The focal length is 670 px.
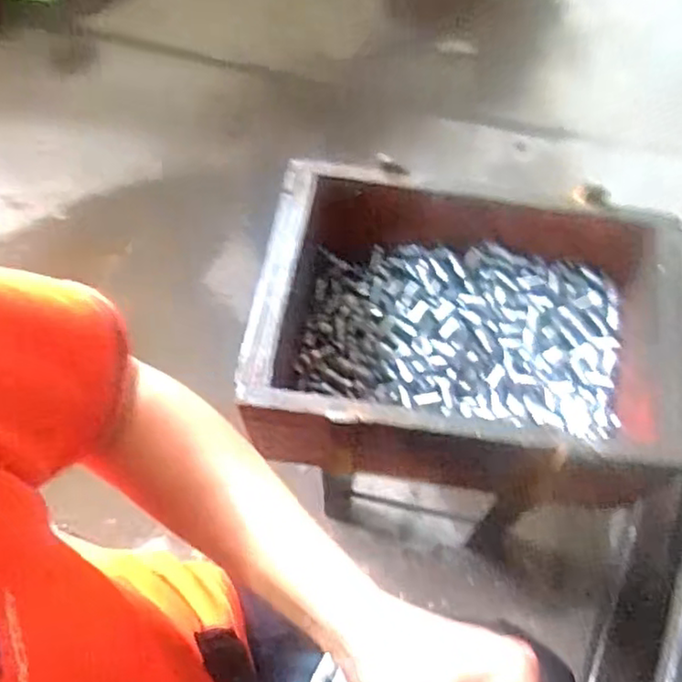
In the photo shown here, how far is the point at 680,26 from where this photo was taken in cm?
141.1

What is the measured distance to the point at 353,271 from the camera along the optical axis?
0.71 meters

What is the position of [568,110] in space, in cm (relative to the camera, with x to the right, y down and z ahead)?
(47.2, -47.5, 140.5)

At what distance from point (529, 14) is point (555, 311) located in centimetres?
105.2

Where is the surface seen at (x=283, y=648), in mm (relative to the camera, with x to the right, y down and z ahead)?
(-44, 237, 498)

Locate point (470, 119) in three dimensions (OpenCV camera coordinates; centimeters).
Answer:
(26.4, -44.6, 138.5)

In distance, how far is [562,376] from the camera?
645mm

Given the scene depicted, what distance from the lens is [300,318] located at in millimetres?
681

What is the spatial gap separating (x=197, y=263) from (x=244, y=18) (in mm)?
636

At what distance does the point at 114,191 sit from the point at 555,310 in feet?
3.08

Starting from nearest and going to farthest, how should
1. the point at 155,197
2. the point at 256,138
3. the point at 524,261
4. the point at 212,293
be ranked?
1. the point at 524,261
2. the point at 212,293
3. the point at 155,197
4. the point at 256,138

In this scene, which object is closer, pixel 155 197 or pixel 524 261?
pixel 524 261

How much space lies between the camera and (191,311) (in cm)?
114.6

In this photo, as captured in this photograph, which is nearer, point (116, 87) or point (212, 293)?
point (212, 293)

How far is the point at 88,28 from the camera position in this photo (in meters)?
1.54

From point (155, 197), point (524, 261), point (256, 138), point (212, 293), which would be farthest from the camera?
point (256, 138)

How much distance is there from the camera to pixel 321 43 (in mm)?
1512

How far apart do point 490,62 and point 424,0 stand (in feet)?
0.76

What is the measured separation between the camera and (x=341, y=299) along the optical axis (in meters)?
0.68

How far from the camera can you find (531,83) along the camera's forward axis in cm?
138.4

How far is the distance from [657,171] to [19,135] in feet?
4.07

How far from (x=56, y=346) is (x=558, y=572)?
0.80 meters

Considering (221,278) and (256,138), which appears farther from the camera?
(256,138)
